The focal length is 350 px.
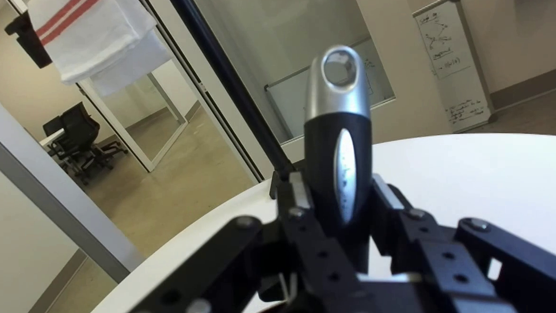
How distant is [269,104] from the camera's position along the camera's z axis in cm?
187.9

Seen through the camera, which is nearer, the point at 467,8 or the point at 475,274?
the point at 475,274

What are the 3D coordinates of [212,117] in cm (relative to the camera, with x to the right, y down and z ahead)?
(-34.7, -20.8, 184.2)

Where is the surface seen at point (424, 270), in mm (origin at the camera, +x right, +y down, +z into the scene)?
(41, 32, 98)

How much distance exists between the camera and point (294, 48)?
170.2 centimetres

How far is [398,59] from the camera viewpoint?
152.5cm

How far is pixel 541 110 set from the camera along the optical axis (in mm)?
1590

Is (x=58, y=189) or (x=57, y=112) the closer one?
(x=58, y=189)

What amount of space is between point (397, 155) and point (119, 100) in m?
4.169

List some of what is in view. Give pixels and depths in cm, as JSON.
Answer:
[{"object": "white towel", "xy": [99, 43], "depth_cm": 49.1}, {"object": "spoon", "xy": [324, 161], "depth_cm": 14.3}]

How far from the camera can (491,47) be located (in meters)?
1.614

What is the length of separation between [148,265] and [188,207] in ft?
6.239

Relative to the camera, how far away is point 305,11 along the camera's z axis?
5.198 feet

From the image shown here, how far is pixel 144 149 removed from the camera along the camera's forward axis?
406.7 centimetres

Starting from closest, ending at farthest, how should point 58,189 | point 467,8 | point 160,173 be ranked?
point 58,189
point 467,8
point 160,173

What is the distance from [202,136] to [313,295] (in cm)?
373.7

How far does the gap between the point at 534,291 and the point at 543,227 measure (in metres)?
0.279

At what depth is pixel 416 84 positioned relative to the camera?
1.578 metres
